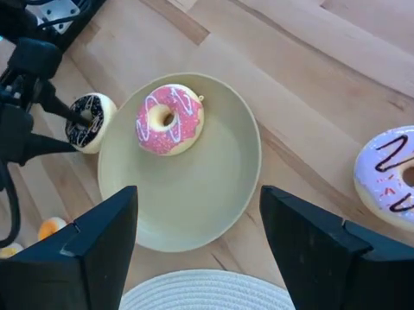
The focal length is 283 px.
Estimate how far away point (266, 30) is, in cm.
31.7
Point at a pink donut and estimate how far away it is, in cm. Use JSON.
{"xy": [168, 118], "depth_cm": 32.6}
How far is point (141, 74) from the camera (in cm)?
38.6
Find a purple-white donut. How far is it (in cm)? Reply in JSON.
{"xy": [412, 175], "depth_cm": 22.1}
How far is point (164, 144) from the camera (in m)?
0.31
